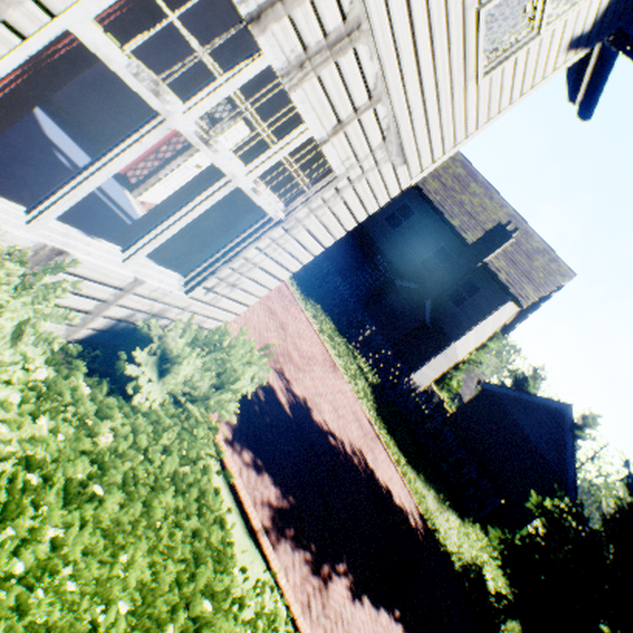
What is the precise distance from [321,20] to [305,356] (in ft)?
36.0

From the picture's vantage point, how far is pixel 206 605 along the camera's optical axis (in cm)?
399

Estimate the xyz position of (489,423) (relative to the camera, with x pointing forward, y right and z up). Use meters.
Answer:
(21.68, 7.64, -4.54)

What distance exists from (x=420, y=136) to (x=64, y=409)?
4.04 meters

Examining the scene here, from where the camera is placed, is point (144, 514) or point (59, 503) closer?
point (59, 503)

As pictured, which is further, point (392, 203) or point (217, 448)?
point (392, 203)

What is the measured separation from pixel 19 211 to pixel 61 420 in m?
2.54

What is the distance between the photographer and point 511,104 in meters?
5.50

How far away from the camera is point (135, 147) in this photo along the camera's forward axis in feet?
10.5

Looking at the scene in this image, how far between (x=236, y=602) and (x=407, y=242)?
20.7 m

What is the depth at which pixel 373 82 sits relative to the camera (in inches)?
151

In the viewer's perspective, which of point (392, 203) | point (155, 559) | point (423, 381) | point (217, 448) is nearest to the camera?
point (155, 559)

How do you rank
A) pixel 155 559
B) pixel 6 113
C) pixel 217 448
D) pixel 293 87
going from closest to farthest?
pixel 6 113
pixel 293 87
pixel 155 559
pixel 217 448

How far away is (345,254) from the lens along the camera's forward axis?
24854 millimetres

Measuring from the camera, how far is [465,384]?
67998mm

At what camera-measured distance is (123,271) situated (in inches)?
166

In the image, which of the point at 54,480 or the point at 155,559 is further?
the point at 155,559

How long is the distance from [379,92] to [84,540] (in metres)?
3.80

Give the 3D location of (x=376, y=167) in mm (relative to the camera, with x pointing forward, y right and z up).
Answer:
(5037, 650, 1582)

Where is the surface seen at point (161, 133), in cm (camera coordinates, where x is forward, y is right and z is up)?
(321, -99, 120)

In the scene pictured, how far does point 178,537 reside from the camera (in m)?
4.21

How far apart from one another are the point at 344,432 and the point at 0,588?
33.3 ft

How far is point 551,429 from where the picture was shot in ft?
68.6
